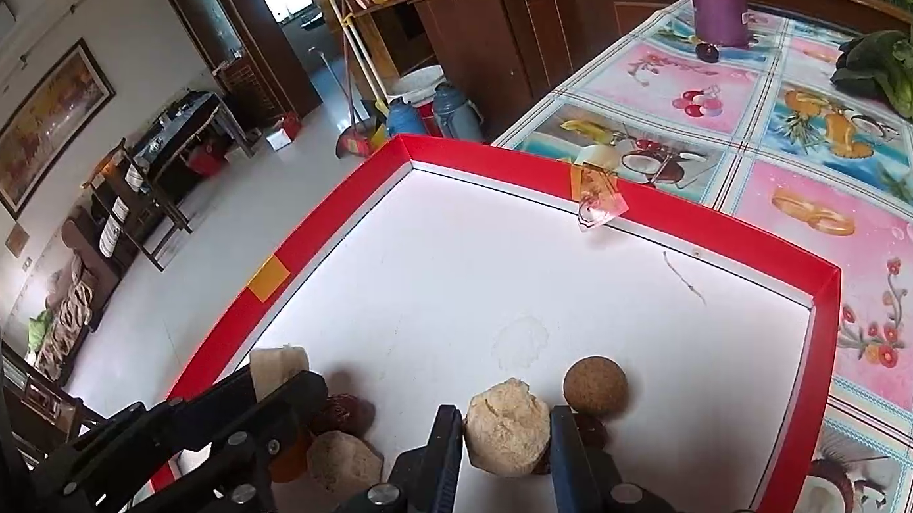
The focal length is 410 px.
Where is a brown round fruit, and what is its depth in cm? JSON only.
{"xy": [594, 385], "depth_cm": 13.3}
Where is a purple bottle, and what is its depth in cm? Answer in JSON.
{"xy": [715, 22], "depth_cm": 29.7}
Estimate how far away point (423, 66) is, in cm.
172.8
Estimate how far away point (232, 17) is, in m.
2.029
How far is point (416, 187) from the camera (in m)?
0.246
